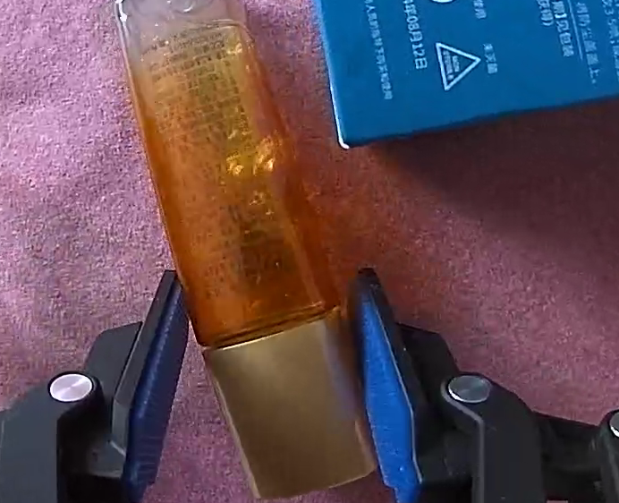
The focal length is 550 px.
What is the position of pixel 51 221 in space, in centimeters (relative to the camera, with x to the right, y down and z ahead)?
(-7.4, -0.7, 14.7)

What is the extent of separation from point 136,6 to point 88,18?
0.117 feet

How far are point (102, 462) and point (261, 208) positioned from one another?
6.0cm

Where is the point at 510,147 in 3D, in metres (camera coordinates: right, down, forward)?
(0.047, -0.023, 0.120)

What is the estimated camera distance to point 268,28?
0.13 m

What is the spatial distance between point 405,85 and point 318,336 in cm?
5.2

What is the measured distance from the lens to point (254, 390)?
110 millimetres

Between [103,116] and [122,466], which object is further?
[103,116]

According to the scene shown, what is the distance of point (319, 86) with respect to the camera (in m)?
0.13

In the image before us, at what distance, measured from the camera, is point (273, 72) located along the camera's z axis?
13.0 cm

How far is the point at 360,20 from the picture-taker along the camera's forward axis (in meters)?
0.08

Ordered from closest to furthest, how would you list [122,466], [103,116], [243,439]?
[122,466]
[243,439]
[103,116]

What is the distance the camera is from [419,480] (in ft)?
0.24

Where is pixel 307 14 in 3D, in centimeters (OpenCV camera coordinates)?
(0.0, -5.8, 12.7)

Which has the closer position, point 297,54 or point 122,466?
point 122,466

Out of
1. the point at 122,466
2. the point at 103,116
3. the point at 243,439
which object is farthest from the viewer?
the point at 103,116

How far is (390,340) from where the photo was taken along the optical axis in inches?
3.87

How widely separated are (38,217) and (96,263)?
0.079 ft

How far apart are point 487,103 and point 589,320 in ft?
0.23

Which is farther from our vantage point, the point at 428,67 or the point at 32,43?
the point at 32,43

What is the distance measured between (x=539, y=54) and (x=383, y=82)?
2.6 centimetres

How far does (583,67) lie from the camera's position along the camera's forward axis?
75 mm

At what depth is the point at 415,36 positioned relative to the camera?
0.08m
